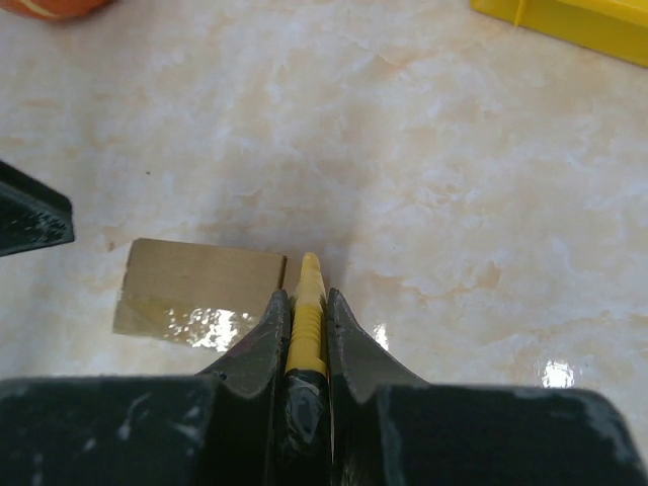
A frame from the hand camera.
Less than 7 cm between the lens and the yellow utility knife located at (306, 315)? Answer: No.
Camera-wise, the surface at (444, 94) or the surface at (10, 349), which is closer? Answer: I'd say the surface at (444, 94).
I want to know how far the surface at (192, 402) is from the camera. Answer: It's about 3.7 cm away.
Is the surface at (540, 332) in front of the surface at (322, 97), as seen from the camera? Answer: Yes.
At what distance from the camera does the surface at (619, 189) appear? Answer: I'd say 28.5 cm.
